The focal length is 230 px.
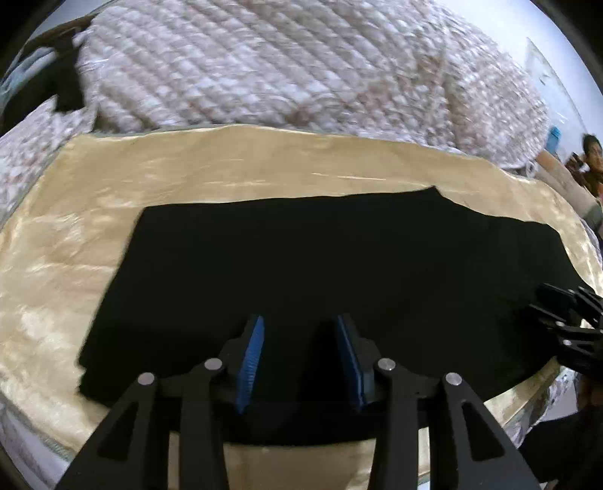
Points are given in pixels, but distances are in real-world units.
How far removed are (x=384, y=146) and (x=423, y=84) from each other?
219 mm

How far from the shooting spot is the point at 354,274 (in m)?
0.154

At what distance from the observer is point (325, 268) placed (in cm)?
15.6

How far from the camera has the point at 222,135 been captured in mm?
324

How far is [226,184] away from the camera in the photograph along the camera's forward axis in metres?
0.225

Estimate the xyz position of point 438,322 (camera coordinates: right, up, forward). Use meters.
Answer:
(0.095, -0.043, 0.132)

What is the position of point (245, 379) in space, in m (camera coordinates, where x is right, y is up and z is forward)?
(-0.019, -0.045, 0.076)

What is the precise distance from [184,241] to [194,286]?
44 mm

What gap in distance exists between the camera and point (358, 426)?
88 millimetres

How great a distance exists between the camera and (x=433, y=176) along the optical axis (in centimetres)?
30.0

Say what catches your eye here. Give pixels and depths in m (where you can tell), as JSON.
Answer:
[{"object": "person", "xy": [592, 158]}, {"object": "quilted white-pink blanket", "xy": [283, 64], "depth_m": 0.325}, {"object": "shiny beige cloth", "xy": [189, 170], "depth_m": 0.252}]

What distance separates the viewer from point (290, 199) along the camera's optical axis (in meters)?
0.203

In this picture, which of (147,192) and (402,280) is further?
(147,192)

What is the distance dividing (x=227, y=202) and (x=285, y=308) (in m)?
0.116

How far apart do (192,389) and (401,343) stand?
115mm

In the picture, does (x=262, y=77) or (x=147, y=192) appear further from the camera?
(x=262, y=77)

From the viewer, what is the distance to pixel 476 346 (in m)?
0.118

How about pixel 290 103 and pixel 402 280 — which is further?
pixel 290 103
